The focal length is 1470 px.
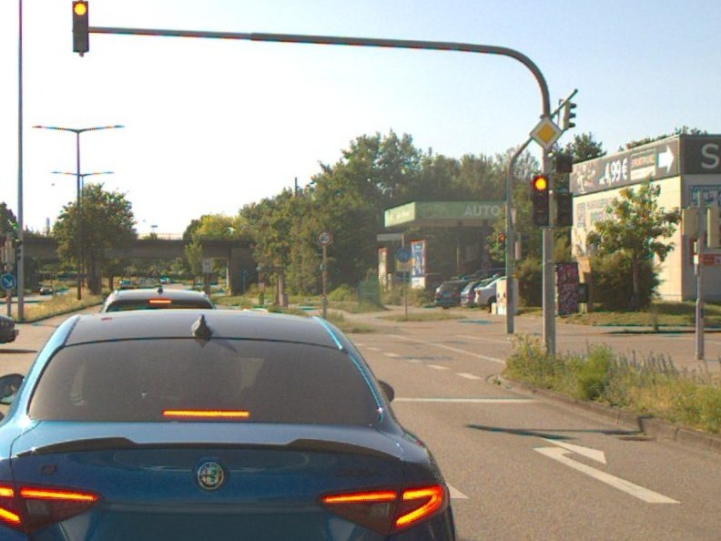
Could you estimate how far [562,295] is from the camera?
57.0 meters

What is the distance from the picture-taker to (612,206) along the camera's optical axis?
183 feet

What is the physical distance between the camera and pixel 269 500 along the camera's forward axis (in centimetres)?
455

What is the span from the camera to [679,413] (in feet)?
56.5

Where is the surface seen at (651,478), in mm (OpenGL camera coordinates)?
(2446, -1681, -12778)

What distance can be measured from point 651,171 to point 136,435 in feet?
187

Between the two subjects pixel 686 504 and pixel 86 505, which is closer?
pixel 86 505

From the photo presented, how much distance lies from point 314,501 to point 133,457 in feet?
1.90

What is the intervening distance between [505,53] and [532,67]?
50 cm

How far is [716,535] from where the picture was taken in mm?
9770

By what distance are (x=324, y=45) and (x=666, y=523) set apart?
52.1ft

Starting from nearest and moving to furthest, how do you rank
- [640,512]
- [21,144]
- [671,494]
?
[640,512] → [671,494] → [21,144]

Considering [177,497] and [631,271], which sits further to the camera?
[631,271]

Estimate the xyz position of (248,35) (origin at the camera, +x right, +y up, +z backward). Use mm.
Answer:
(-1895, 3770, -24738)

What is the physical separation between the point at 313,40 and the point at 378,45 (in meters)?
1.09

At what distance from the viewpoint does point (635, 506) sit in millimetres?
10988

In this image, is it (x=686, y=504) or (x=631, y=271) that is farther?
(x=631, y=271)

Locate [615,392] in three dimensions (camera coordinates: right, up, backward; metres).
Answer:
(3.26, -1.49, -19.36)

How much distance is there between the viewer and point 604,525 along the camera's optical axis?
10.0 meters

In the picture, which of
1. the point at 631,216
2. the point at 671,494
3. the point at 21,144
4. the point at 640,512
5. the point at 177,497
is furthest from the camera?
the point at 21,144

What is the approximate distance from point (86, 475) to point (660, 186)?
56360mm

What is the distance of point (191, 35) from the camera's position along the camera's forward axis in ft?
80.6

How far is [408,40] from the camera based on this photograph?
25.1 meters
